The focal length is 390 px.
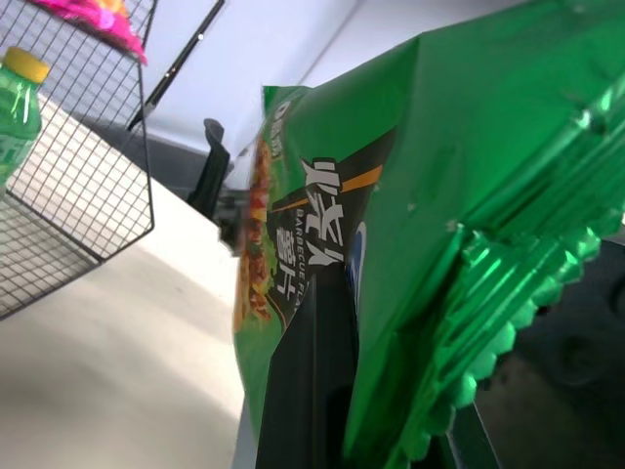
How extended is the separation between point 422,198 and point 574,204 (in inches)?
0.87

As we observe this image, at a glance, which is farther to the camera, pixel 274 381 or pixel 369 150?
pixel 369 150

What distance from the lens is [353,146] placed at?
96mm

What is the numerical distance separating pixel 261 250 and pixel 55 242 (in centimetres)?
35.9

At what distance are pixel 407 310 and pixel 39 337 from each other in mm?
344

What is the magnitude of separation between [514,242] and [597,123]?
2.0 cm

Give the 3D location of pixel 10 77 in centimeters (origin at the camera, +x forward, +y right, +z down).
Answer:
(29.9, -23.8, -12.8)

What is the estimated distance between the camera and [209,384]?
395 mm

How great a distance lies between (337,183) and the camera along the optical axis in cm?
10.2

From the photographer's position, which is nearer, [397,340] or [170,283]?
[397,340]

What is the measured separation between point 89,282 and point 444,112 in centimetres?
41.9

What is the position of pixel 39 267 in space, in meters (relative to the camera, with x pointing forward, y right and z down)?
(0.363, -0.260, 0.027)

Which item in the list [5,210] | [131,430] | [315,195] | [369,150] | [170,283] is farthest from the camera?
[170,283]

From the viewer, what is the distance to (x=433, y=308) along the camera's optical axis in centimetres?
6.0

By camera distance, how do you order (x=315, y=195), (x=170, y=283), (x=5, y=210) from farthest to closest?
1. (x=170, y=283)
2. (x=5, y=210)
3. (x=315, y=195)

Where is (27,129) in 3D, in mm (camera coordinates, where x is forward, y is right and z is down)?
(320, -240, -93)

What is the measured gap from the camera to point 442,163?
0.213 ft

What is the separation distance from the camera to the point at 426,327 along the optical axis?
6.1 centimetres

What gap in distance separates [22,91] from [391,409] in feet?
1.243

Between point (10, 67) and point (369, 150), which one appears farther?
point (10, 67)

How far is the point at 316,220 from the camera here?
0.112m

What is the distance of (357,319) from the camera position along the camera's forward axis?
7.0 centimetres

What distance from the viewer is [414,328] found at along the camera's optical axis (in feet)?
0.200
